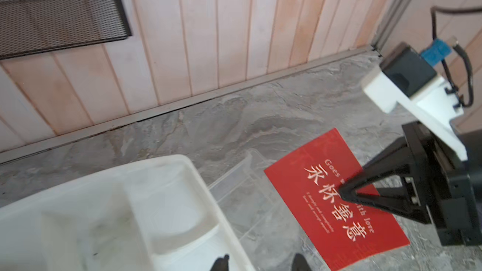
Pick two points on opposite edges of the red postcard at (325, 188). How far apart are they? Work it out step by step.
Actual size ≈ 12.3 cm
Edge pixels: (299, 148), (369, 256)
Size in the image = √((369 - 299)² + (256 - 148)²) = 129 px
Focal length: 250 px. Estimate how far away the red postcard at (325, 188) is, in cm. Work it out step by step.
Distance = focal length · actual size / size in the image = 250 · 12.3 / 129 = 23.8 cm
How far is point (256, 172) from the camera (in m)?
0.481
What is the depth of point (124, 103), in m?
0.513
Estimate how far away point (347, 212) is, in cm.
24.7
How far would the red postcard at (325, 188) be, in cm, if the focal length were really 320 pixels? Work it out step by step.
Distance = focal length · actual size / size in the image = 320 · 12.3 / 129 = 30.5 cm
